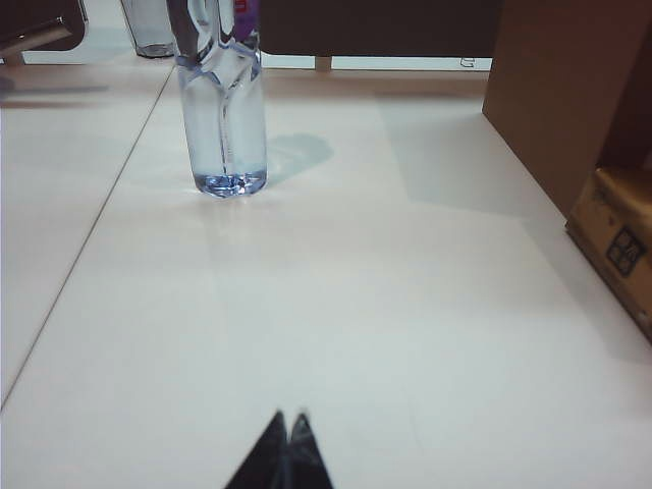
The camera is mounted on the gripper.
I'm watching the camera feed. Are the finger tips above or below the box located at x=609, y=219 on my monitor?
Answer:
The finger tips appear below the box located at x=609, y=219 in the picture.
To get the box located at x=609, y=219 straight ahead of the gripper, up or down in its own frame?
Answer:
For pointing at the box located at x=609, y=219, the required vertical shift in the gripper frame is down.
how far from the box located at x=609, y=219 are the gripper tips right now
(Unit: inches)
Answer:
About 11.7 in straight-line.
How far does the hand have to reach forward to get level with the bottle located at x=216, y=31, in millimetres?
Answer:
274 mm or so.
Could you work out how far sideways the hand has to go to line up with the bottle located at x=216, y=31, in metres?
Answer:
Roughly 0.072 m to the left for the bottle located at x=216, y=31.
